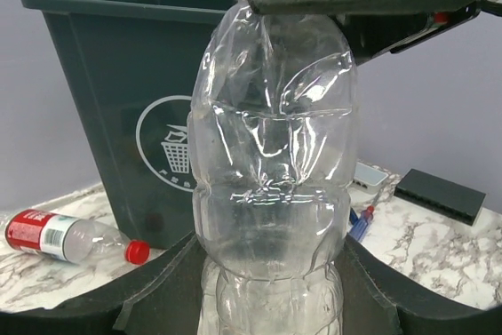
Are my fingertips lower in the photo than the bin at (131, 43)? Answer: yes
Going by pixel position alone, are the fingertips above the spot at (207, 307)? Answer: yes
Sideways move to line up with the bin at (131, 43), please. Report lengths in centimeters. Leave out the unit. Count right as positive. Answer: -15.1
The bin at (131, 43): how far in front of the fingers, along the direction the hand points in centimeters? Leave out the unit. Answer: 26.1
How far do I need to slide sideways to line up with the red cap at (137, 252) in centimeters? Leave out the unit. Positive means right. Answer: -20.0
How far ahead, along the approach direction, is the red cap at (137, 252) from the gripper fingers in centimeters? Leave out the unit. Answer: 16.5
